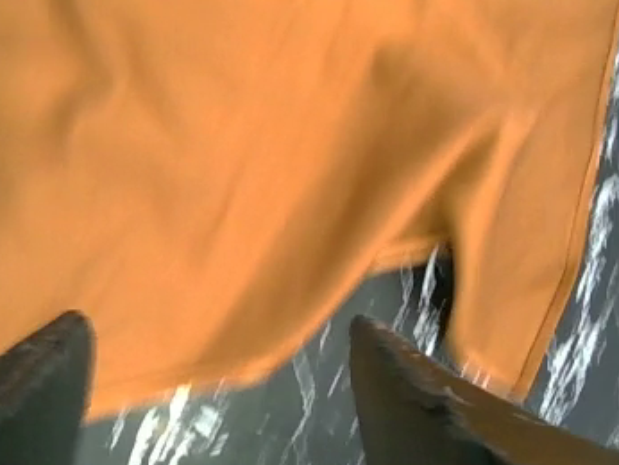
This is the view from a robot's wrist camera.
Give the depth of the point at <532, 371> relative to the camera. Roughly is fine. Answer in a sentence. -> Along the camera's viewing axis, the point at <532, 371> is 512 mm out.
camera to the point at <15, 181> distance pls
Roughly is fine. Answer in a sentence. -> The camera depth at the point at <15, 181> is 260 mm.
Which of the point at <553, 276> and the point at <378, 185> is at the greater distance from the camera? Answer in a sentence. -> Comparing how far the point at <553, 276> and the point at <378, 185> are from the camera, the farther is the point at <553, 276>.
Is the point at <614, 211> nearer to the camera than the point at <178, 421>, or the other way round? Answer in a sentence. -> In the comparison between the point at <178, 421> and the point at <614, 211>, the closer to the camera is the point at <178, 421>.
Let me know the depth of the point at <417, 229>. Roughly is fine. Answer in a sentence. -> The distance between the lens and the point at <417, 229> is 392 mm.
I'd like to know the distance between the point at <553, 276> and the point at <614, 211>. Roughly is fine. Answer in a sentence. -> Between the point at <553, 276> and the point at <614, 211>, the distance is 81 mm.
